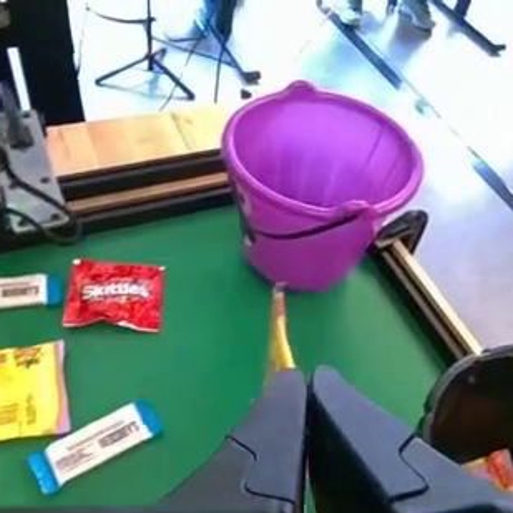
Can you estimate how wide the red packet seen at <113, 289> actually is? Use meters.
about 0.082 m
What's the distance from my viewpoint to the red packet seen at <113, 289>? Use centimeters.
about 48.3 cm
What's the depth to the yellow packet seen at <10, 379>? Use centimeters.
about 41.6 cm
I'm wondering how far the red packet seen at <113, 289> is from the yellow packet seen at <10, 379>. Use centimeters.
about 11.6 cm
